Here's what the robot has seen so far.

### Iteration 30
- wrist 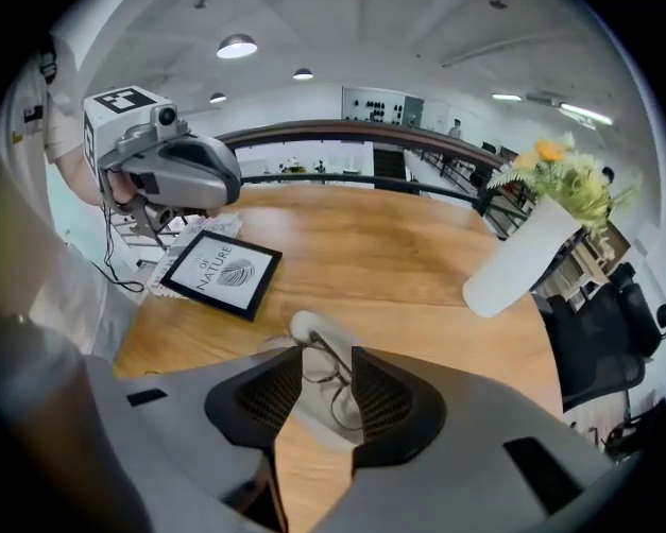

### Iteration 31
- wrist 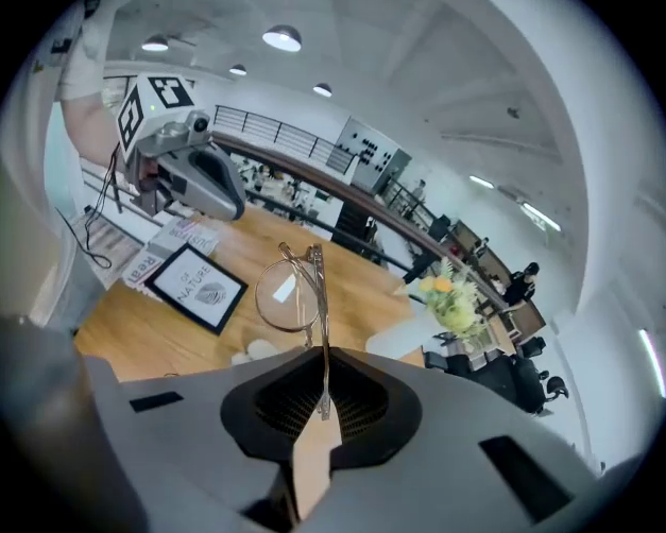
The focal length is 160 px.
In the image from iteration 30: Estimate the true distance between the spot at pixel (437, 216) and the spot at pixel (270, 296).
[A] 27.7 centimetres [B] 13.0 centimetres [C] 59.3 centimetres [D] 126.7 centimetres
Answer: C
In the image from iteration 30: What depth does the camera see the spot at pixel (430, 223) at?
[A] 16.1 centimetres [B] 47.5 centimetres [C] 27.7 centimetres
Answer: B
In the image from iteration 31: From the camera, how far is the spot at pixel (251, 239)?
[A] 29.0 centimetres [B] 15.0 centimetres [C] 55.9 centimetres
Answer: C
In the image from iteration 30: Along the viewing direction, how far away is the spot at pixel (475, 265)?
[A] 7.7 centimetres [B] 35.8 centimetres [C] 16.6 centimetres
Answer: B
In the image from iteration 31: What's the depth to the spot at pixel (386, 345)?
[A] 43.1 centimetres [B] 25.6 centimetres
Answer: A
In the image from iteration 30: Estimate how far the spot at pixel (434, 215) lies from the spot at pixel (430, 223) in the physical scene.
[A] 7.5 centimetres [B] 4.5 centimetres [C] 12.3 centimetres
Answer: A
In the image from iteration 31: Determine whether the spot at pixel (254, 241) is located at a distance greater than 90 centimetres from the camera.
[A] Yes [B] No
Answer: B
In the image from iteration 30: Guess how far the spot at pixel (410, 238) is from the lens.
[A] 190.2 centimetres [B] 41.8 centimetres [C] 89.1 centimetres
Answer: B
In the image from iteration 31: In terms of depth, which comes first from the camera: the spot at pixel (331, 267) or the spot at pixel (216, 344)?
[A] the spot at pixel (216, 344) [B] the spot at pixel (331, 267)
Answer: A
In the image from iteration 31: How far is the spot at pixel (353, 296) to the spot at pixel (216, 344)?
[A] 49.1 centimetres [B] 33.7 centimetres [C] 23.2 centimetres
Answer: A
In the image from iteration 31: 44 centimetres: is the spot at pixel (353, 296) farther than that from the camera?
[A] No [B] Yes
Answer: B
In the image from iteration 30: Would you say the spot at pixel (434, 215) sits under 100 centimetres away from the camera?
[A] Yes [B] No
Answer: A
